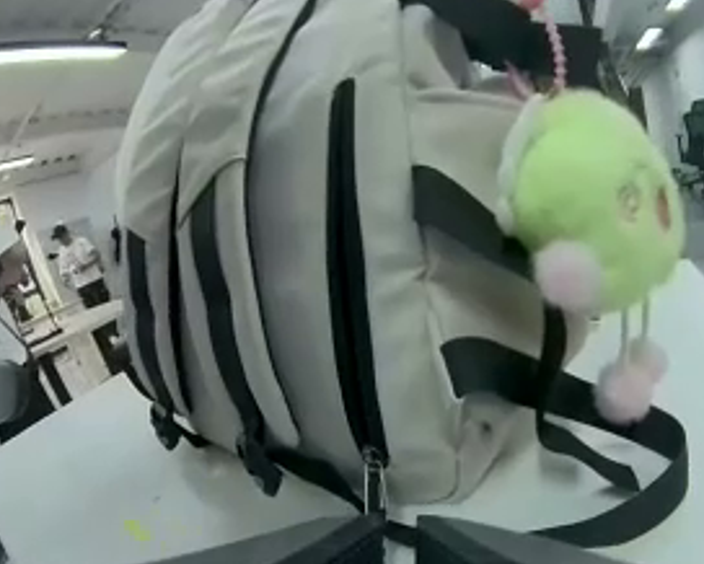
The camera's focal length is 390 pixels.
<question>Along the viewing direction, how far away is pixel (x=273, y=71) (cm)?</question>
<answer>I'd estimate 21.4 cm.</answer>
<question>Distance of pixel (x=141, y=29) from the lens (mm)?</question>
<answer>2889 mm from the camera.</answer>
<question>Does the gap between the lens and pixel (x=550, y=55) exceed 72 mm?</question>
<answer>Yes</answer>
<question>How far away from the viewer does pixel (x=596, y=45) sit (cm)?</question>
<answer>It's roughly 13.7 cm from the lens.</answer>
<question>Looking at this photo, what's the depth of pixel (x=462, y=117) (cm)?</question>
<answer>Somewhere near 16.7 cm.</answer>
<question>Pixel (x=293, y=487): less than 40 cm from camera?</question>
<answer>Yes</answer>
